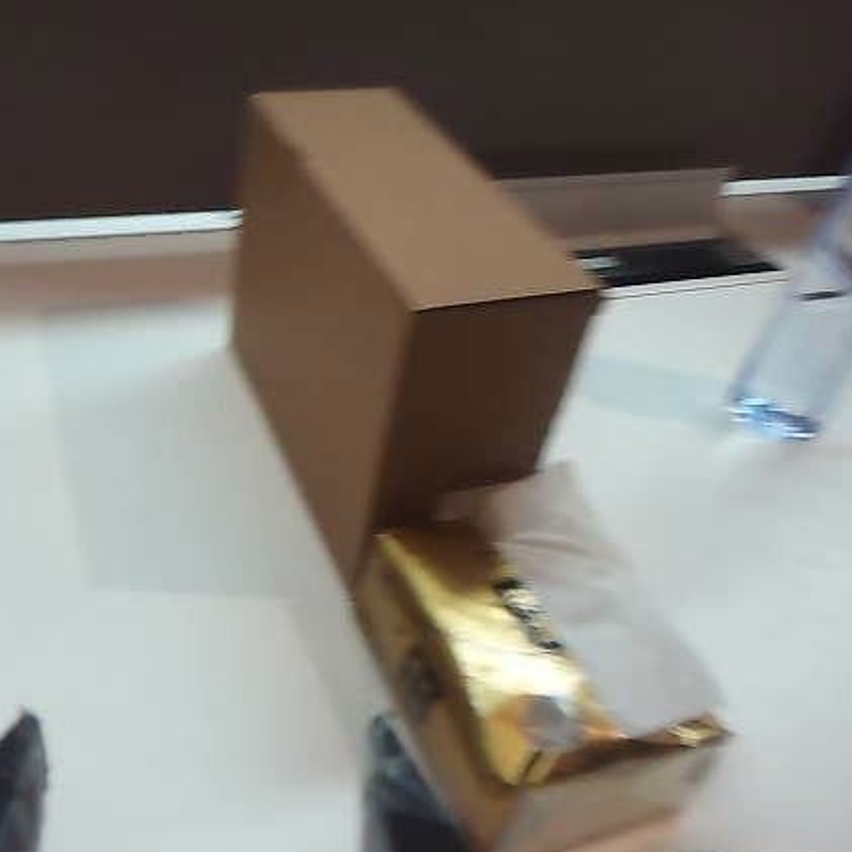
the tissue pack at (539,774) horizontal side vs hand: right
